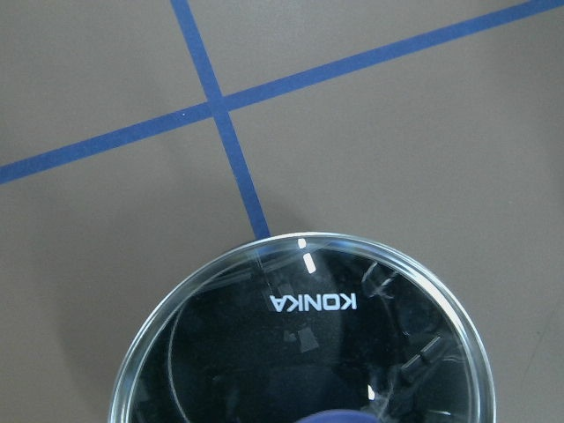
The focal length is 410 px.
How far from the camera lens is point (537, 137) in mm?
291

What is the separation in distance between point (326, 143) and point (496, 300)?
0.541 feet

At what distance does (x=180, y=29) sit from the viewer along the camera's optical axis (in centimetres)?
25.8

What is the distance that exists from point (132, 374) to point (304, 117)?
184 mm

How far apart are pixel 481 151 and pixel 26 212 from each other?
300 millimetres

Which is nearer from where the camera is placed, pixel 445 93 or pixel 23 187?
pixel 23 187

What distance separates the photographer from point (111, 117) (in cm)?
25.3

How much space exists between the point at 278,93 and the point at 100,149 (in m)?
0.117

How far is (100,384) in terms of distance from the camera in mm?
256

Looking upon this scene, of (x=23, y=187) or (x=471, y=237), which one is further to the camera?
(x=471, y=237)

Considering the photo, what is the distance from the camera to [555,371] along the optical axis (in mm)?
297

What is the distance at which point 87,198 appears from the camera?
0.253 m

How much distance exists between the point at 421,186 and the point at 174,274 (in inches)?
6.90

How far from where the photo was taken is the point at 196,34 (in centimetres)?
25.9

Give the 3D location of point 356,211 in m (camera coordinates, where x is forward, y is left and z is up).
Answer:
(0.275, -0.050, 0.001)

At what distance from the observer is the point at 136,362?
0.715ft

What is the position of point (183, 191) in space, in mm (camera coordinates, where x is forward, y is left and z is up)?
(260, 62, 14)

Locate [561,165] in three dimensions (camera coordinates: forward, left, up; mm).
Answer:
(294, -202, 35)

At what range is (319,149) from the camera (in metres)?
0.271

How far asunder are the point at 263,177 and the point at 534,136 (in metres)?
0.196

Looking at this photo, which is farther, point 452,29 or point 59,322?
point 452,29
